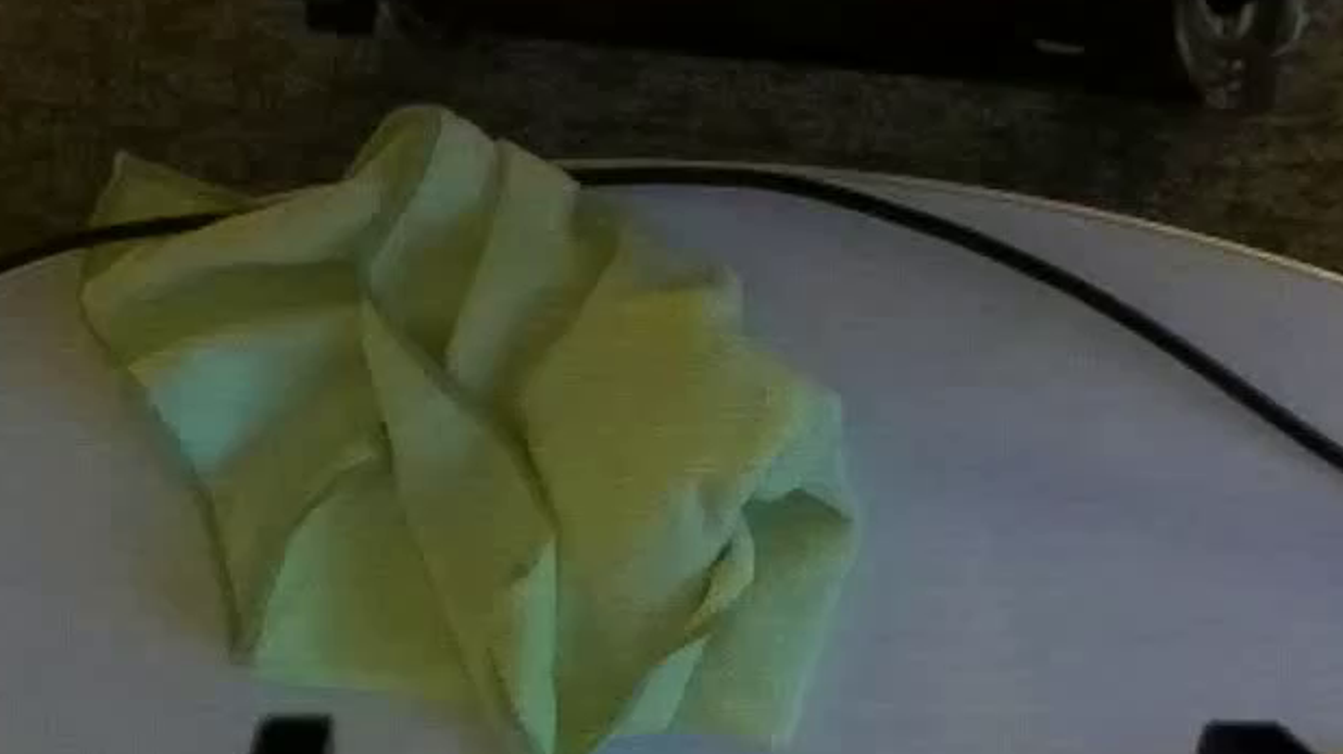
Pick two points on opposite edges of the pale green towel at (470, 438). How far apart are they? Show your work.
Actual size ≈ 28.3 cm
Edge pixels: (85, 284), (837, 586)
Apparent size = √((837 - 85)² + (586 - 284)²) = 810 px
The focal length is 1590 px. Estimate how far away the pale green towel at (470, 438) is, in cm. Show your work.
Distance = focal length · actual size / apparent size = 1590 · 28.3 / 810 = 55.6 cm
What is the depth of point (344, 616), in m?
0.578
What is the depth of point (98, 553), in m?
0.601
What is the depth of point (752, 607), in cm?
53.8
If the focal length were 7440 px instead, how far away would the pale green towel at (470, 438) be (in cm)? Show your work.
Distance = focal length · actual size / apparent size = 7440 · 28.3 / 810 = 259.9 cm
